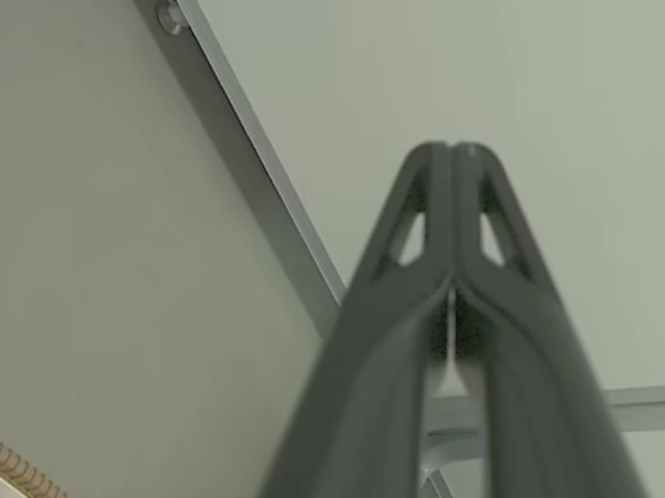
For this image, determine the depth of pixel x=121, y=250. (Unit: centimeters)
roughly 67 centimeters
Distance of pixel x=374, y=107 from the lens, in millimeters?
roughly 684 millimeters
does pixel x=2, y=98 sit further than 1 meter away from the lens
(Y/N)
N
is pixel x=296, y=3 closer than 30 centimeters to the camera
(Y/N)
N
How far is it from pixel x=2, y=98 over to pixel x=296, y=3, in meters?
roughly 0.23 meters
